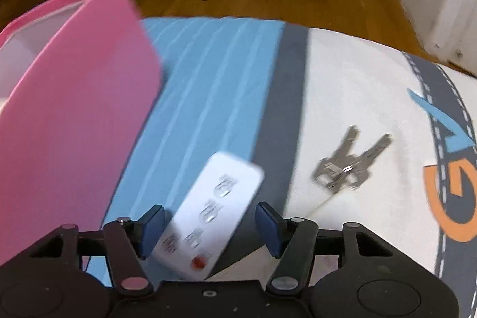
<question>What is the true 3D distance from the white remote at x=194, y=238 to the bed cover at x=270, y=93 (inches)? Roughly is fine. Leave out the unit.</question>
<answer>5</answer>
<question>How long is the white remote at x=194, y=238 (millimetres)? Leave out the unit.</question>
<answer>88</answer>
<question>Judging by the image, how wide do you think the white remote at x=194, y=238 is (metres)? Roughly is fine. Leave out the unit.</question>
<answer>0.04</answer>
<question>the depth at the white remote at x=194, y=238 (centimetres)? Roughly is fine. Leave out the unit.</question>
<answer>16</answer>
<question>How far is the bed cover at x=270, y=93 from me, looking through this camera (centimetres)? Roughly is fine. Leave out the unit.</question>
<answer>20</answer>
